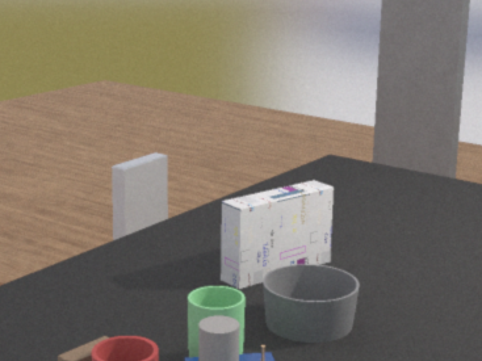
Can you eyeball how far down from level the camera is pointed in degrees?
17°.
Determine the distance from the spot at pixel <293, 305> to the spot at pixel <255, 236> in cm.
18.8cm.
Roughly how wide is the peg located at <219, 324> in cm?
4.4cm.
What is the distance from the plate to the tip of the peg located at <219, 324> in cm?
6.5cm.
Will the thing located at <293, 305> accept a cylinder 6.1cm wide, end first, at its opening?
Yep.
